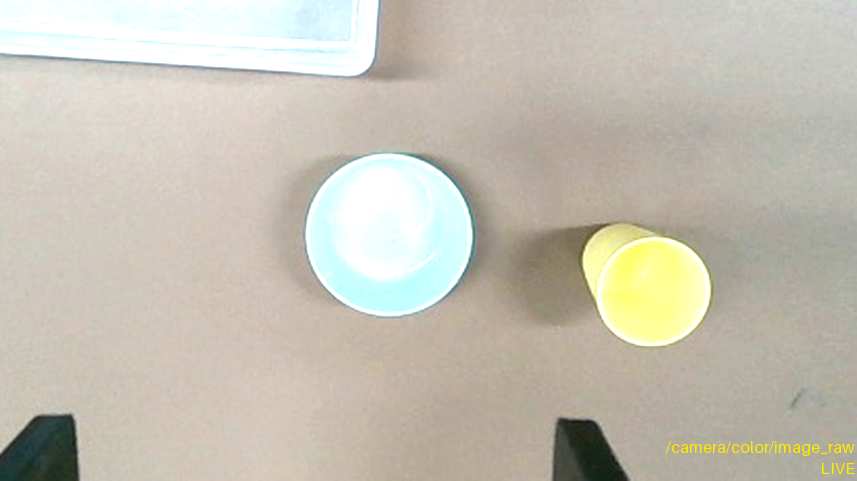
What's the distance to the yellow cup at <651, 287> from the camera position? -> 60.8 cm.
